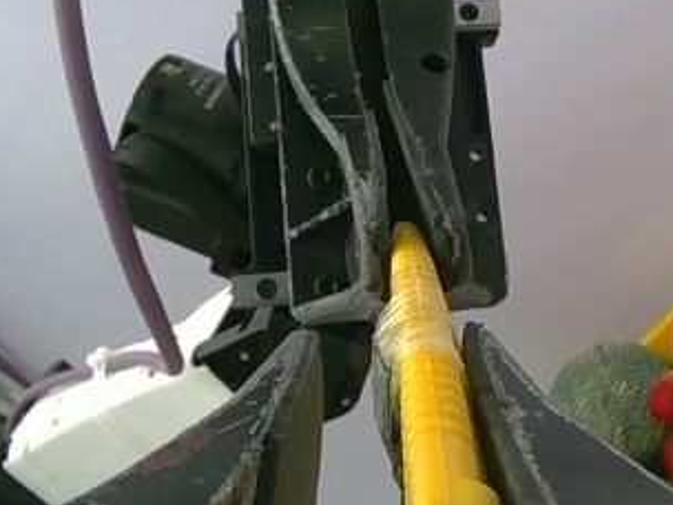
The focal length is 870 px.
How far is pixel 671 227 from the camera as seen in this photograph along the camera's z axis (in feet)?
2.491

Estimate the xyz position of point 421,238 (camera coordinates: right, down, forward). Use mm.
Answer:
(18, -3, 176)

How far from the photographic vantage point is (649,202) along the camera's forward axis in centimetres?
75.2

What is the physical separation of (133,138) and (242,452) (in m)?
0.255

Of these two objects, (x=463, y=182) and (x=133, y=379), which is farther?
(x=133, y=379)

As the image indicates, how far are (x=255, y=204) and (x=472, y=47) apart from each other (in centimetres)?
8.3

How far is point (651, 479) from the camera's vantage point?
85mm

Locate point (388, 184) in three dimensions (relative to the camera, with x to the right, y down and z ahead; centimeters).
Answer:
(1.2, -1.5, 19.2)

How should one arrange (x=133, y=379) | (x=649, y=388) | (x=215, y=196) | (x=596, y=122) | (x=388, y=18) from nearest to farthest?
1. (x=388, y=18)
2. (x=215, y=196)
3. (x=133, y=379)
4. (x=649, y=388)
5. (x=596, y=122)

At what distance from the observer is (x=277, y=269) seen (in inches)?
10.04

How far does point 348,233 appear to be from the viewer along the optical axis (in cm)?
23.3

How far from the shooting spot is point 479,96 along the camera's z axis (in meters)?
0.263

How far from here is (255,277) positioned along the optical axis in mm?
251

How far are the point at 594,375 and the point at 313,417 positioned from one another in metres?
0.572

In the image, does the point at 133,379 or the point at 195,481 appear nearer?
the point at 195,481

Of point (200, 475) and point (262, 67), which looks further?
point (262, 67)

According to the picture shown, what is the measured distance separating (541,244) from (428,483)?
70.3cm

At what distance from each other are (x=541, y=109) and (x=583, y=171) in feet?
0.224

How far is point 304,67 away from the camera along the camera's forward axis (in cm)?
22.5

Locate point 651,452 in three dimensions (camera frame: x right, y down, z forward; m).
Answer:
(0.233, 0.148, 0.625)

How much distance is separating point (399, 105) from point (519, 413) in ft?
0.393

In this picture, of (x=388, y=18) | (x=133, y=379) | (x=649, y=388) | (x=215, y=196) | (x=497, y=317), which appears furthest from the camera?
(x=497, y=317)

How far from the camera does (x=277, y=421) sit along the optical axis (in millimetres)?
103
